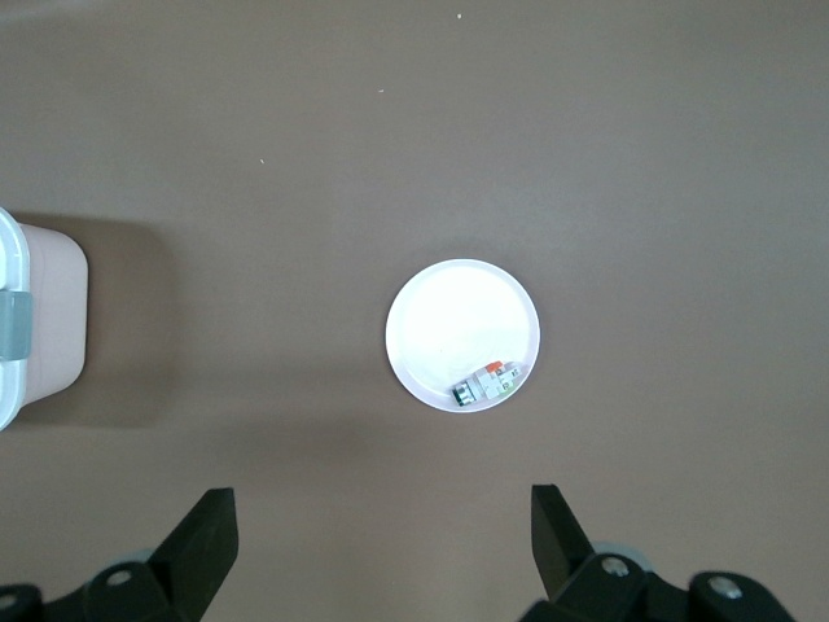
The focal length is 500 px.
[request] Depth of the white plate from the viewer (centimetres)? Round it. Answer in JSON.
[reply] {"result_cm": 61}
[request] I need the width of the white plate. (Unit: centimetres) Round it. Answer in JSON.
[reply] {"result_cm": 19}
